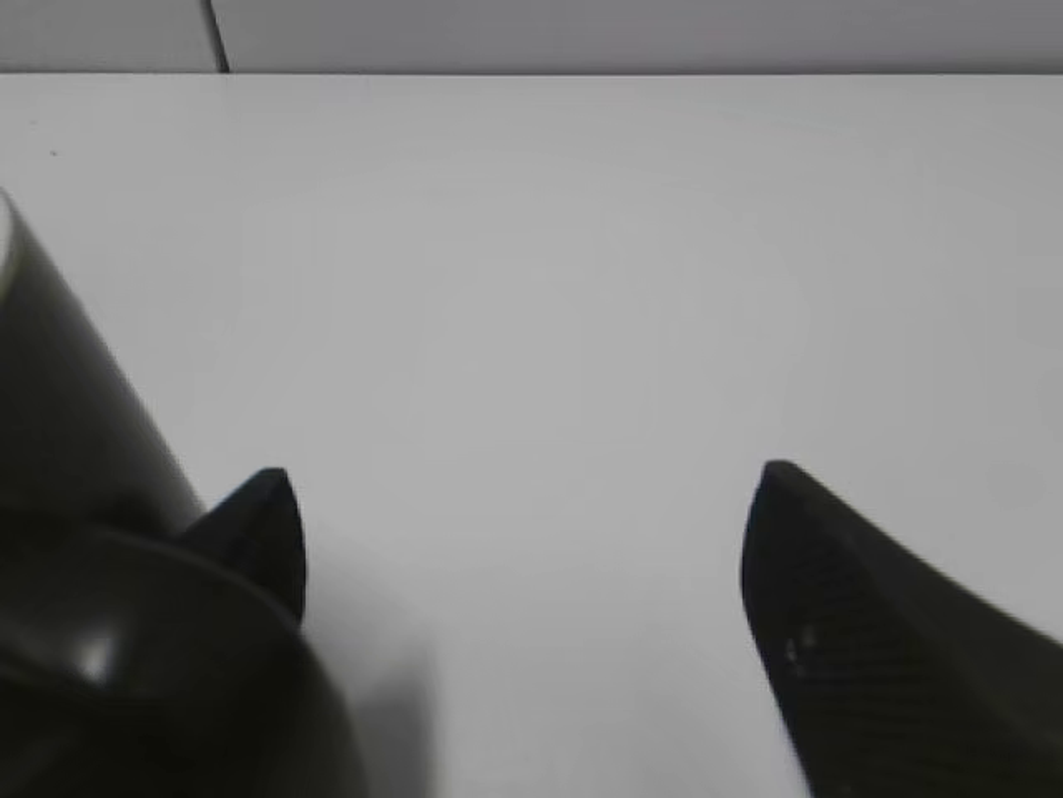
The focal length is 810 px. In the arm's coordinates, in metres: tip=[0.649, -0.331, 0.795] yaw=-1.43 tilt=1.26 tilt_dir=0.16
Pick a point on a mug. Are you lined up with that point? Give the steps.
Mug: at (67, 451)
Where the gripper would land if lowered straight down: (537, 646)
Offset right in the image ~ -0.044 m
Offset up in the image ~ -0.017 m (measured parallel to the ground, though from here the point appears above the landing spot)
Image right, in the arm's axes = (cos(yaw), sin(yaw)) = (cos(-1.43), sin(-1.43)) = (0.140, -0.990)
Image up, in the arm's axes = (-sin(yaw), cos(yaw)) = (0.990, 0.140)
Move = offset right * image right + offset up * image up = -0.044 * (0.140, -0.990) + (-0.017) * (0.990, 0.140) = (-0.023, 0.041) m
New position = tip + move = (0.649, -0.331) + (-0.023, 0.041) = (0.626, -0.290) m
Length of the move = sqrt((-0.023)**2 + 0.041**2) = 0.047 m
Lined up (within 0.02 m)? 0.047 >= 0.02, so no
